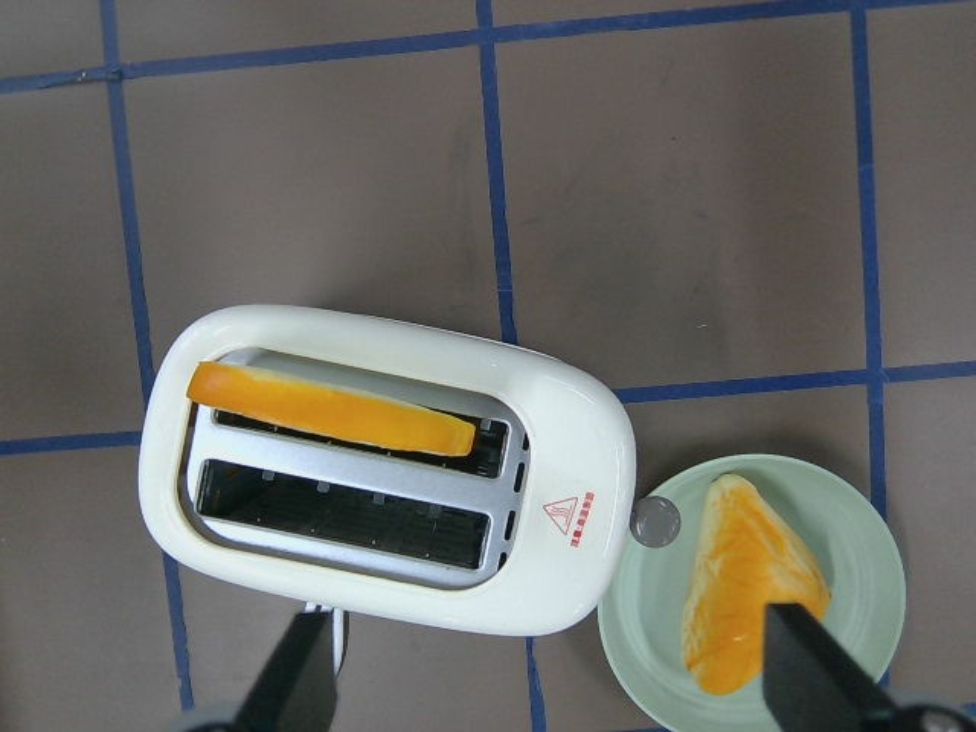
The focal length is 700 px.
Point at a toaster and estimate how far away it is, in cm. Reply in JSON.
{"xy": [499, 537], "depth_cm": 31.7}
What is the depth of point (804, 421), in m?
0.47
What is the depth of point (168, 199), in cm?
46.5
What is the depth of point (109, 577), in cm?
49.0
